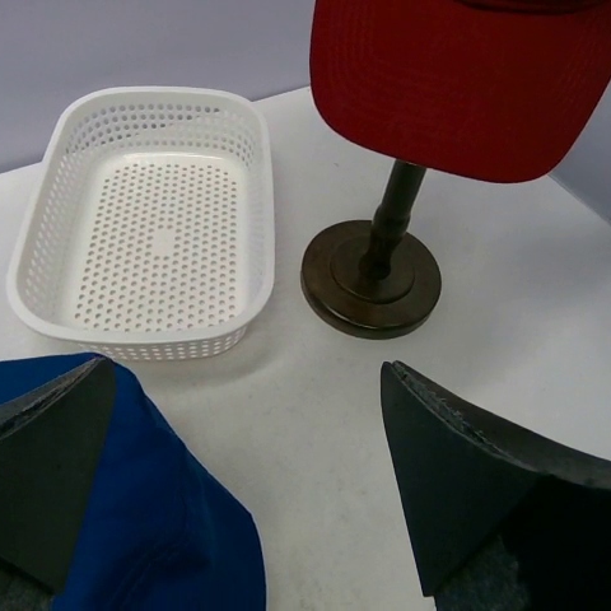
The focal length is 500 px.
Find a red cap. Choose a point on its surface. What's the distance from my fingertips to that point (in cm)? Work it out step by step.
Where the fingertips would meet: at (249, 368), depth ≈ 14.9 cm
Red cap: at (481, 89), depth ≈ 25.6 cm
Ahead = object depth - fingertip depth = 25.6 - 14.9 = 10.7 cm
Right of the fingertips ≈ 11.6 cm
Down from the fingertips ≈ -13.1 cm
Distance = √(ahead² + right² + down²) = √(10.7² + 11.6² + (-13.1)²) = 20.5 cm
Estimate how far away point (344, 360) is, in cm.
51.0
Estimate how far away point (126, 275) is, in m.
0.550
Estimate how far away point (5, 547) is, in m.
0.088
